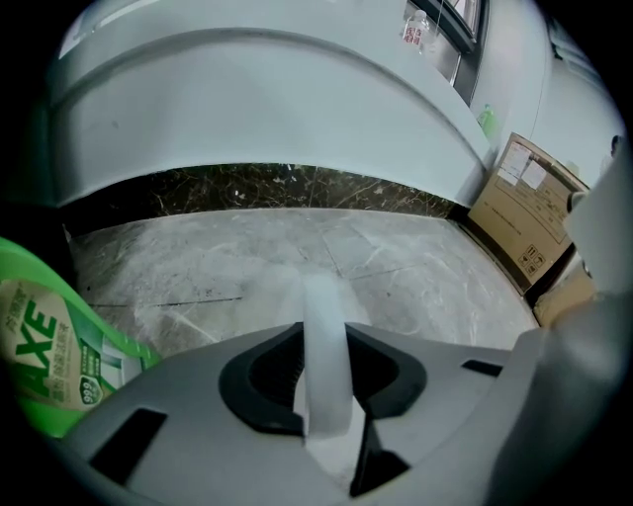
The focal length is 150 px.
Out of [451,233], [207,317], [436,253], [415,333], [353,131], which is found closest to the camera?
[207,317]

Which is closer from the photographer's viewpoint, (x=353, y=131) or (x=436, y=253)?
(x=353, y=131)

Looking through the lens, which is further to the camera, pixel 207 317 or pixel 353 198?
pixel 353 198

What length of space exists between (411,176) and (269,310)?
491 millimetres

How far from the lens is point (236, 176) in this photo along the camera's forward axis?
0.243 meters

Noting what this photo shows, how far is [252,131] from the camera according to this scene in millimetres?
204

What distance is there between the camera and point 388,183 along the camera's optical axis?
363 millimetres

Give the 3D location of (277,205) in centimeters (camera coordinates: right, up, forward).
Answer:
(-8.8, 10.3, 31.4)

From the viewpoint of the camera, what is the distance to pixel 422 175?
0.379 m

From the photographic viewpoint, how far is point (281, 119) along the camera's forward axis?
0.204 metres

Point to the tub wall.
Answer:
(247,108)

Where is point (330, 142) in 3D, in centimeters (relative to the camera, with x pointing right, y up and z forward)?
(2.7, 21.9, 25.9)

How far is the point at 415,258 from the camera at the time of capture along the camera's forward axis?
0.973 feet

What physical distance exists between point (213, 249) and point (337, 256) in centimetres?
20.1

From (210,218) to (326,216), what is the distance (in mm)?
246

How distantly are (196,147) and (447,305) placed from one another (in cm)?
53.3

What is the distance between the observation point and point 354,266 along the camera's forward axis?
241 millimetres

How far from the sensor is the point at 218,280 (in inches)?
6.77
